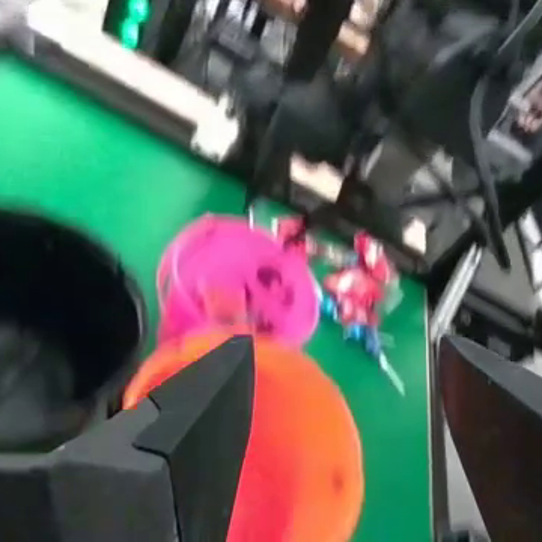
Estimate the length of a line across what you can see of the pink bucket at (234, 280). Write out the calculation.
Physical span ≈ 10.9 cm
Opposite edges: (236, 325), (240, 220)
Span in the image = sqrt((240 - 236)^2 + (325 - 220)^2) = 105 px
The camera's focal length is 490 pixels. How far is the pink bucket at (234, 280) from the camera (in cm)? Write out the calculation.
Distance from the camera = focal length * physical span / span in the image = 490 * 10.9 / 105 = 50.9 cm
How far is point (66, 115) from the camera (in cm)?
65.6
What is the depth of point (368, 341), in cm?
64.2
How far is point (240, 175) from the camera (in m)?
0.75
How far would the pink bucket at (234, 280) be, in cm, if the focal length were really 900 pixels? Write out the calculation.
Distance from the camera = focal length * physical span / span in the image = 900 * 10.9 / 105 = 93.4 cm
